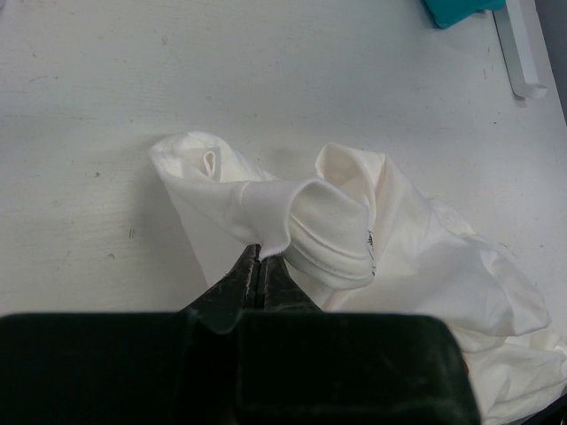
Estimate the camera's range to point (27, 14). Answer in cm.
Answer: 22.8 centimetres
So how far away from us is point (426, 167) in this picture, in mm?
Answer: 379 millimetres
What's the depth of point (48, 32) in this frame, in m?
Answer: 0.232 metres
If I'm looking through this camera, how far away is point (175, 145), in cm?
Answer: 22.2 centimetres
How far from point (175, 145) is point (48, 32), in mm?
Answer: 120 millimetres
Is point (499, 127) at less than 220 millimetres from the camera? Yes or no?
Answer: no
